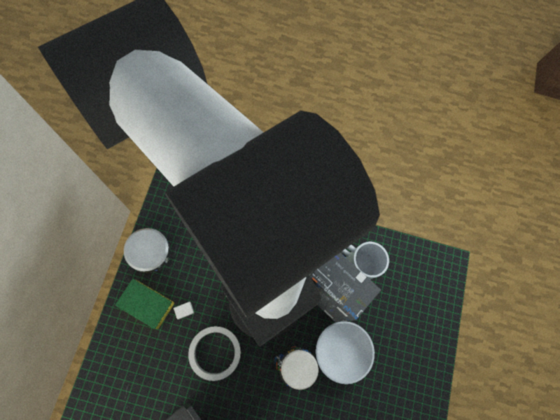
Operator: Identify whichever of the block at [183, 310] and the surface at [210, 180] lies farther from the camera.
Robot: the block at [183, 310]
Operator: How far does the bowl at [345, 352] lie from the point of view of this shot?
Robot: 83.2 cm
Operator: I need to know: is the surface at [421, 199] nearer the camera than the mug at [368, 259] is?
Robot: no
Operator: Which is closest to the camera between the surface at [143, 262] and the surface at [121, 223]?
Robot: the surface at [143, 262]
